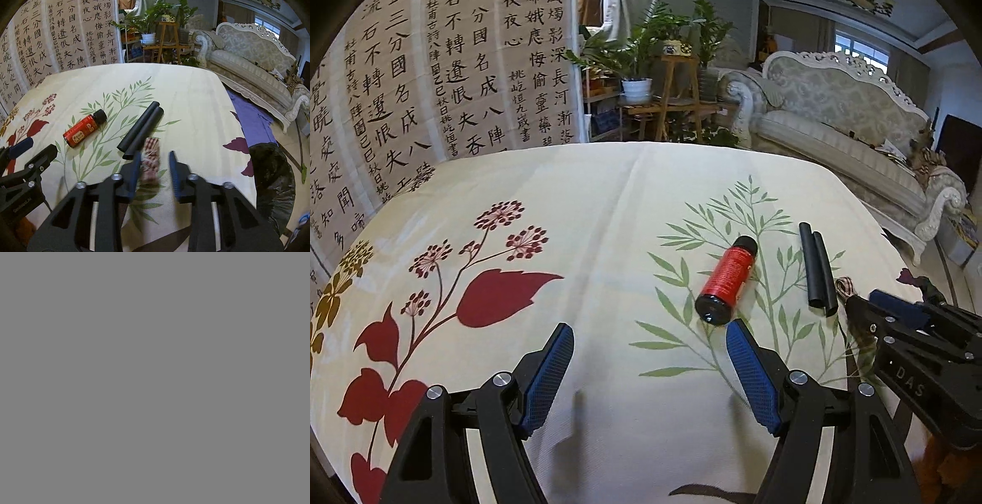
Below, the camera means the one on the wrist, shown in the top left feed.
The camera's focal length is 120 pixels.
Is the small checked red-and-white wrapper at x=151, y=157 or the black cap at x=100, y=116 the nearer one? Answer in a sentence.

Comparing how far the small checked red-and-white wrapper at x=151, y=157 and the black cap at x=100, y=116 are from the camera, the nearer is the small checked red-and-white wrapper.

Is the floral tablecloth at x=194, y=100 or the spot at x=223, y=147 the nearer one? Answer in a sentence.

Comparing how far the floral tablecloth at x=194, y=100 and the spot at x=223, y=147 are from the camera, the nearer is the spot at x=223, y=147.

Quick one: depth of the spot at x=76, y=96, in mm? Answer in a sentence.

The z-distance from the camera to the spot at x=76, y=96 is 227 millimetres.

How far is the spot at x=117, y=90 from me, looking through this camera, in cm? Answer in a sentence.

The spot at x=117, y=90 sits 23.1 centimetres from the camera.

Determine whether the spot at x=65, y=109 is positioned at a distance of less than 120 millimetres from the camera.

No.

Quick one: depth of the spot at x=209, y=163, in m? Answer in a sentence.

The spot at x=209, y=163 lies at roughly 0.126 metres from the camera.

